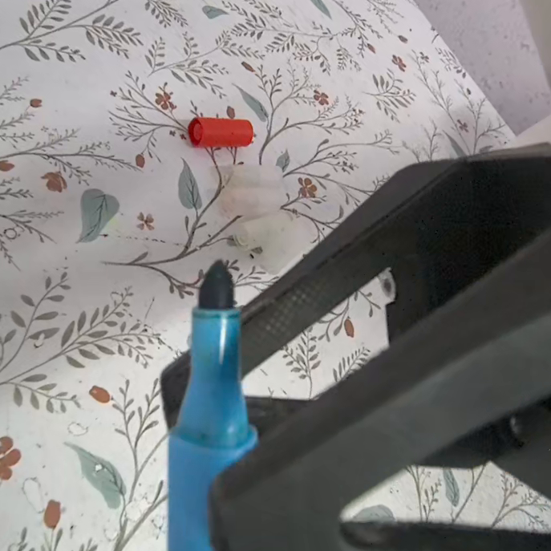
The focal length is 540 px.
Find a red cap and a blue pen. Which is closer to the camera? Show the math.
Red cap: pixel (216, 132), depth ≈ 32.4 cm
Blue pen: pixel (210, 436), depth ≈ 8.3 cm
Compare the depths: 8.3 < 32.4
Closer: blue pen
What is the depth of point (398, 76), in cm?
47.8
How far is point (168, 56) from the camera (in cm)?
35.2
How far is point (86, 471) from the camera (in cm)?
22.4
